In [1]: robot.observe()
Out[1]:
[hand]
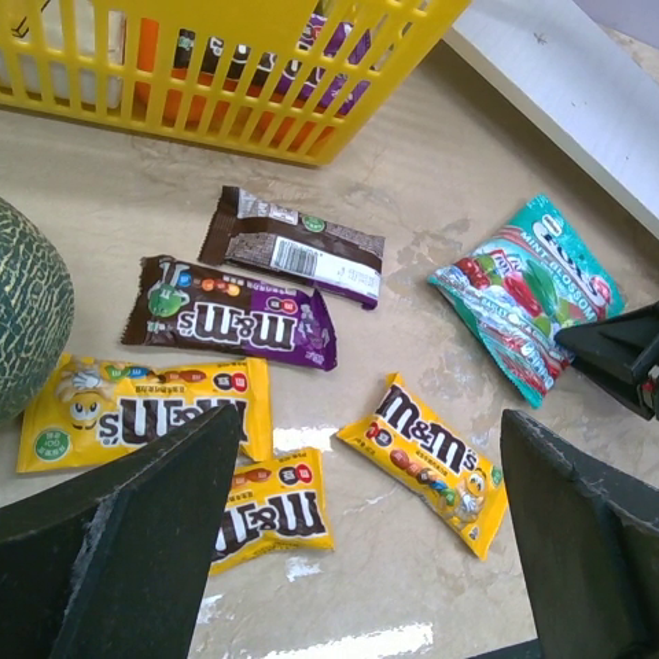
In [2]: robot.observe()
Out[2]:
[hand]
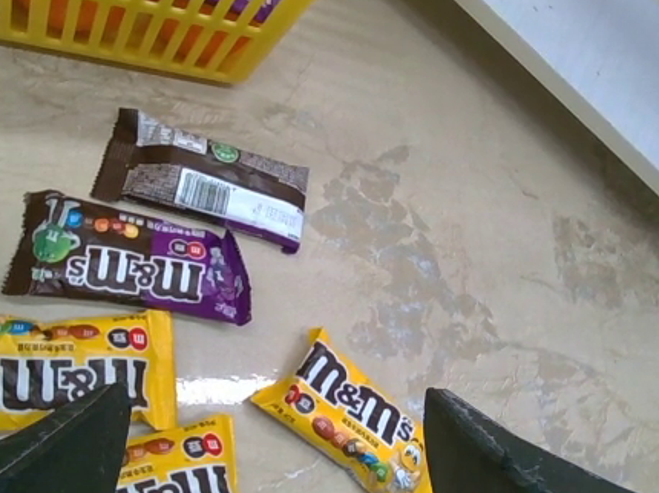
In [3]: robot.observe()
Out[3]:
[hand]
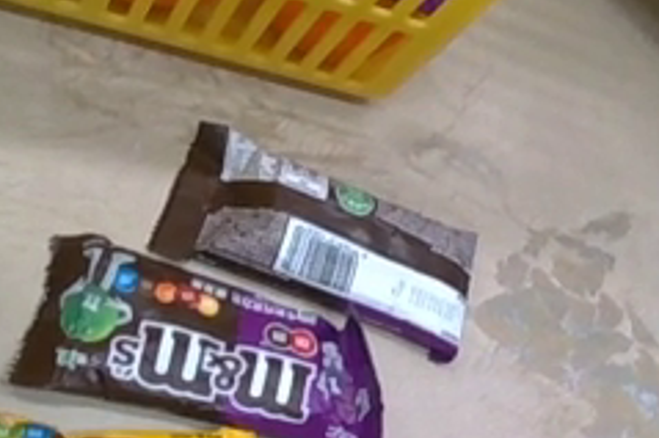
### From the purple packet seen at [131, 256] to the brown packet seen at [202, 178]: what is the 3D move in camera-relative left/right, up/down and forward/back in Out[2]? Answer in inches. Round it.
1 in to the right, 2 in up, 1 in forward.

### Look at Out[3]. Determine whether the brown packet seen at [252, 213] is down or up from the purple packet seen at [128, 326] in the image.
Up.

